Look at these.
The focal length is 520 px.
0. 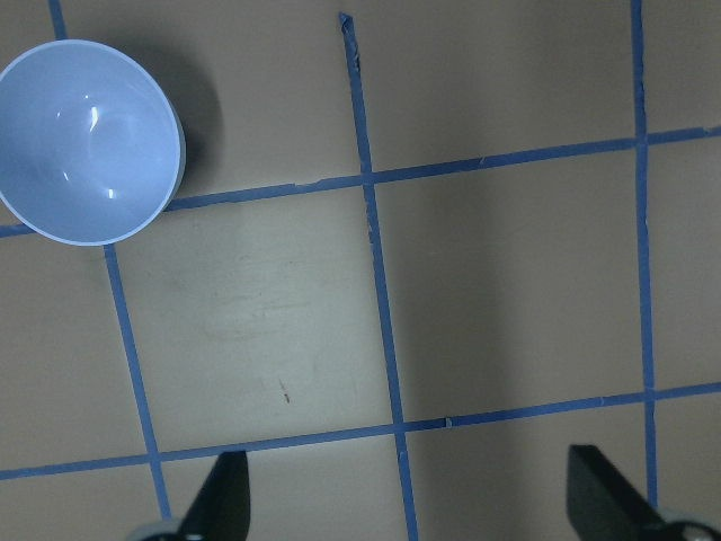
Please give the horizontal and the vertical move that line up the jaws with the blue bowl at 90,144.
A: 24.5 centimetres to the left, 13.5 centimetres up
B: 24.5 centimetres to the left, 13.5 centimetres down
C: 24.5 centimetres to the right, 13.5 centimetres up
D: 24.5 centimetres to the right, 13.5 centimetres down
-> A
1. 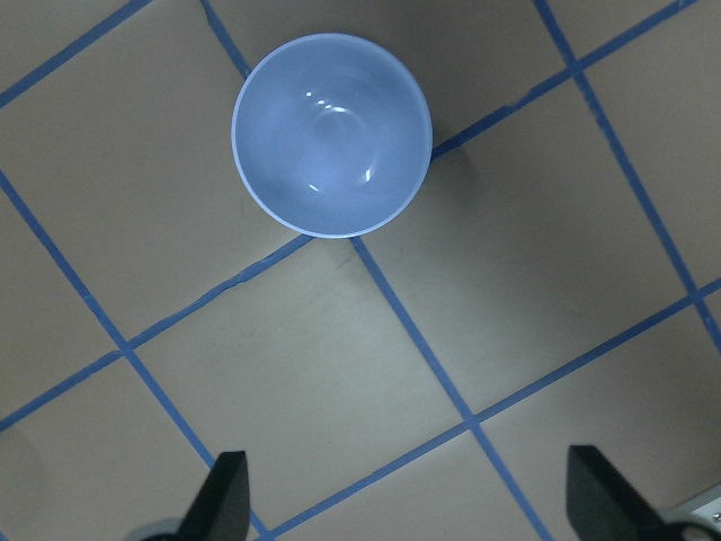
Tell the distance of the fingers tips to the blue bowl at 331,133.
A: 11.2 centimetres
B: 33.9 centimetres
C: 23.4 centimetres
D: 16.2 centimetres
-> B
